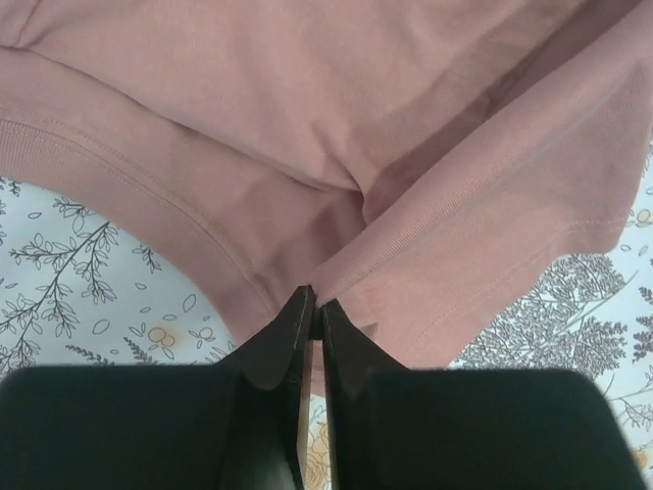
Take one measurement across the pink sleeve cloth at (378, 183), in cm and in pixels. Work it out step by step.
True size ~ 27.1 cm
Opposite edges: (34, 183), (638, 183)
Size in pixels = 638 - 34 = 604 px
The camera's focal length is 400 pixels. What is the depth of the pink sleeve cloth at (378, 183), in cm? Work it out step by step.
Depth = focal length * true size / size in pixels = 400 * 27.1 / 604 = 17.9 cm
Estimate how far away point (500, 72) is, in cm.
17.6
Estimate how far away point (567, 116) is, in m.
0.143
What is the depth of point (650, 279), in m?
0.233
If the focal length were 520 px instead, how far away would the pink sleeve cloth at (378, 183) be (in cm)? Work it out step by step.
Depth = focal length * true size / size in pixels = 520 * 27.1 / 604 = 23.3 cm
